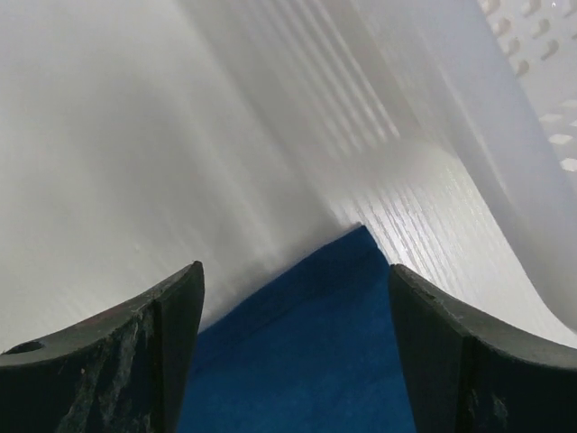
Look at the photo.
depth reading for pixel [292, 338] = 17.4 cm
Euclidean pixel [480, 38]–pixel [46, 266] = 20.3 cm
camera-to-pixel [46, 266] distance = 16.1 cm
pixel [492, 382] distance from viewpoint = 6.6 cm
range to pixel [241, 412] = 17.8 cm
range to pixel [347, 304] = 17.3 cm
